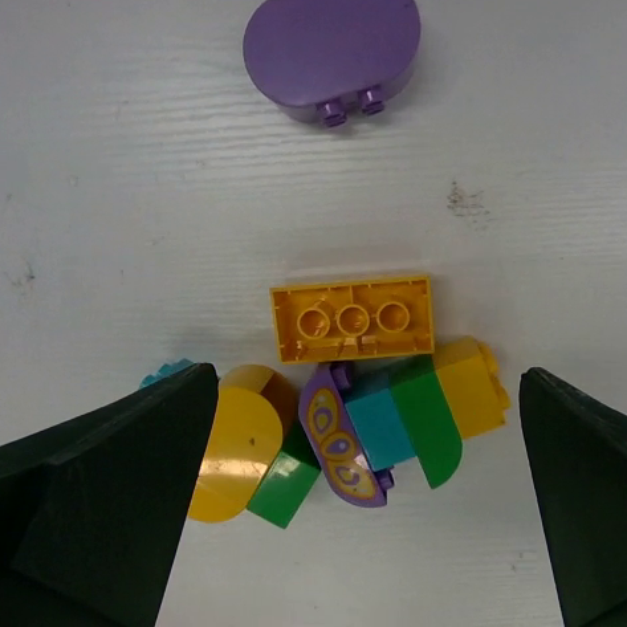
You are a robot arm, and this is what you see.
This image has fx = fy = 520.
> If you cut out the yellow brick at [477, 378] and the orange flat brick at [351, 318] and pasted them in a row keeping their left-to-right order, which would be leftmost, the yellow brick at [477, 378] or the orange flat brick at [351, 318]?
the orange flat brick
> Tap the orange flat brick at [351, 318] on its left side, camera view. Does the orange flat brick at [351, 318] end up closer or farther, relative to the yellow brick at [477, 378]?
closer
